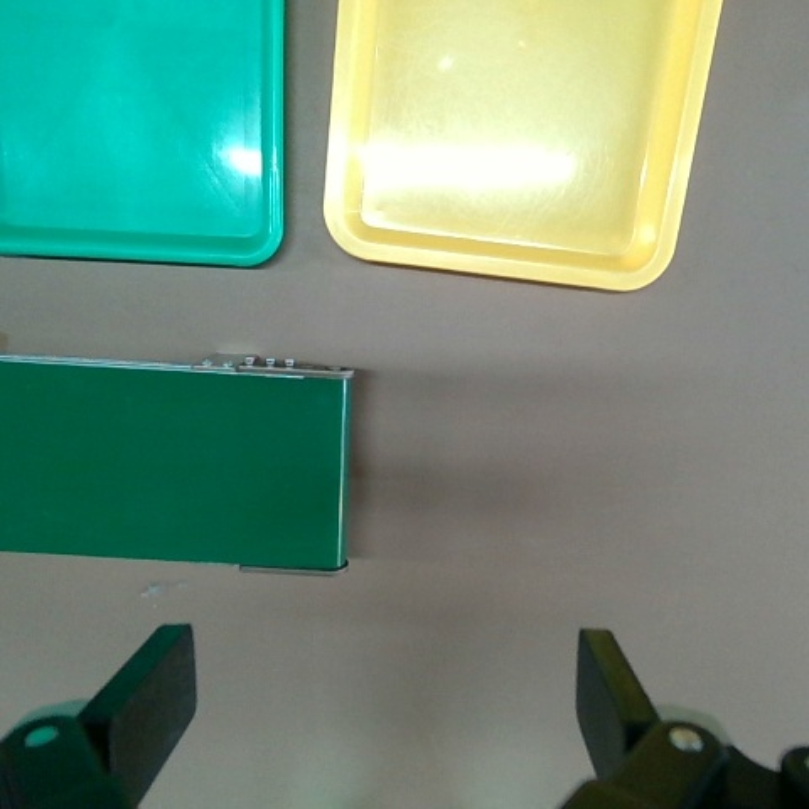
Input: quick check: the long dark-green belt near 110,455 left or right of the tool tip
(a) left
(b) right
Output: (a) left
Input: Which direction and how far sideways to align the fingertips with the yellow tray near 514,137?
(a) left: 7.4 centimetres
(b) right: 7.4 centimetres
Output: (b) right: 7.4 centimetres
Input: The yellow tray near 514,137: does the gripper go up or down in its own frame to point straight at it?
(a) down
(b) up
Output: (b) up
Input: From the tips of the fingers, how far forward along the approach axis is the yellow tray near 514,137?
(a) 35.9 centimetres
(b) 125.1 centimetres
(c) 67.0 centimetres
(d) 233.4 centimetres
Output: (a) 35.9 centimetres
